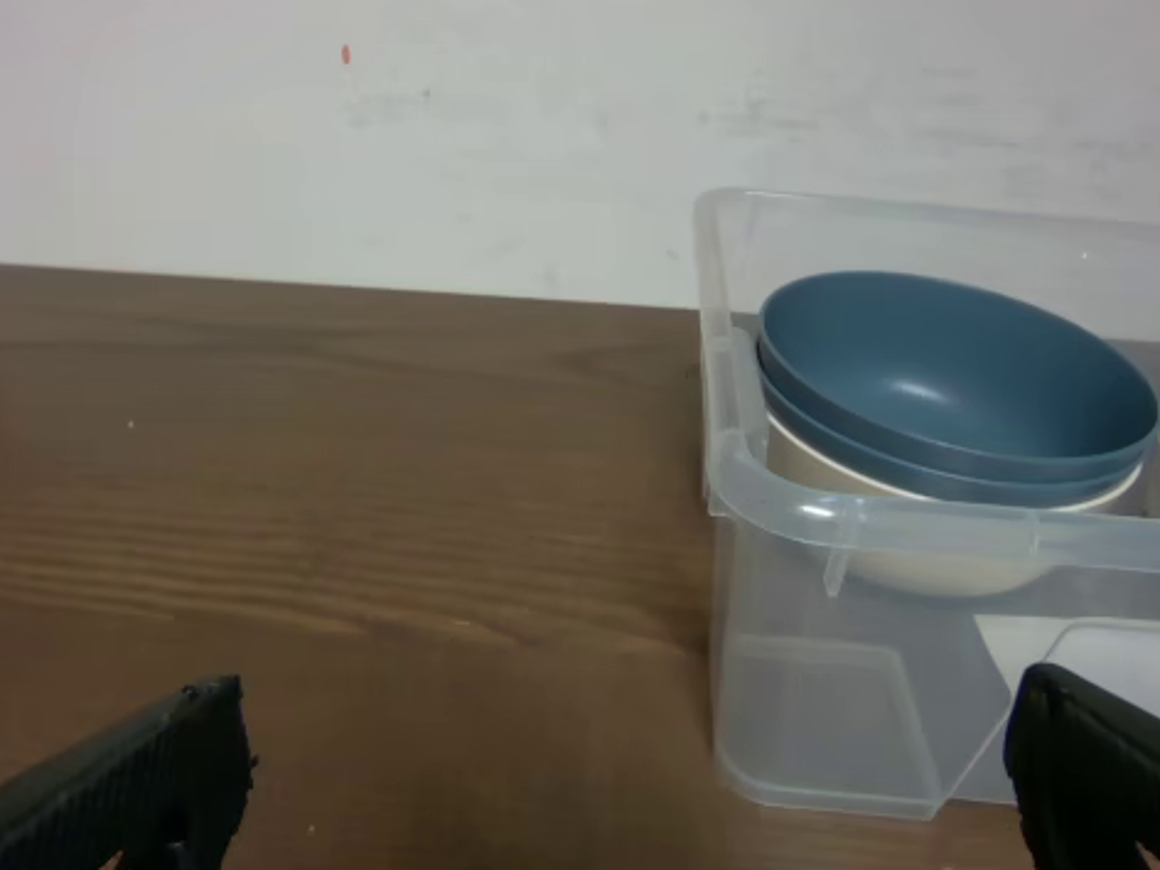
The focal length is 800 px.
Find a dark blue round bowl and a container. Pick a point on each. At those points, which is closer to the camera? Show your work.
Dark blue round bowl: pixel (959, 379), depth ≈ 40.2 cm
Container: pixel (866, 672), depth ≈ 22.4 cm
Comparison: 22.4 < 40.2
Closer: container
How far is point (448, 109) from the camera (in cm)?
54.6
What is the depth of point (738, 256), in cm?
41.3
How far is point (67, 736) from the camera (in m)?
0.273
